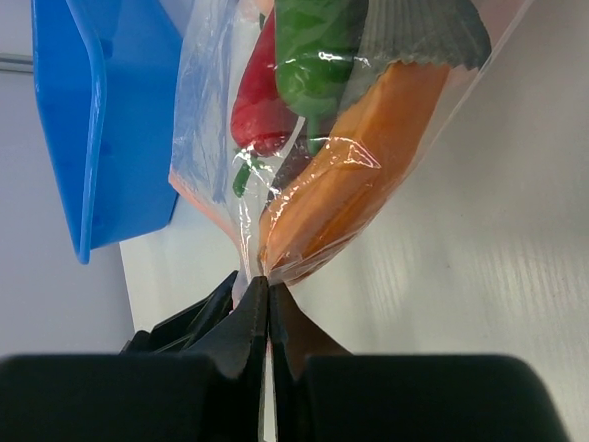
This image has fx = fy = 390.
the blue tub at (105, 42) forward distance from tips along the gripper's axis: 10.6 inches
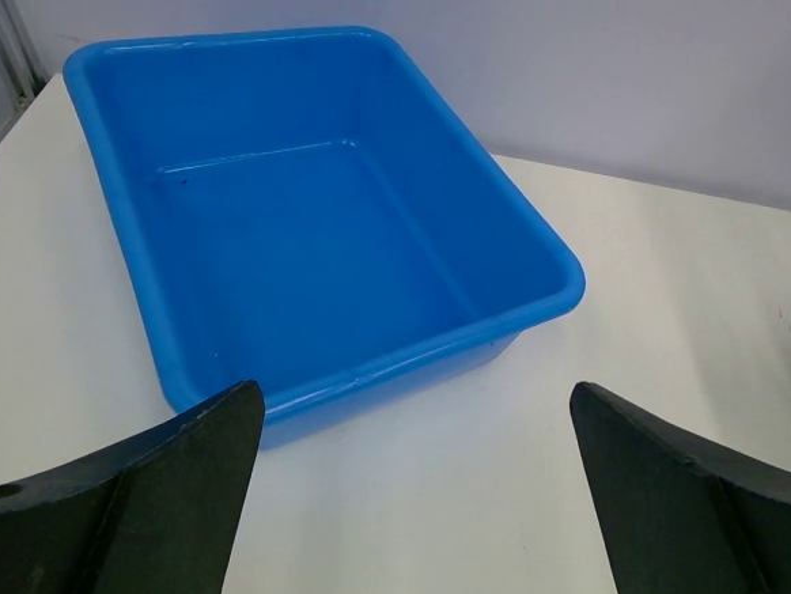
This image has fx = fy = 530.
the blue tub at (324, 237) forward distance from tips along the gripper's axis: 13.4 inches
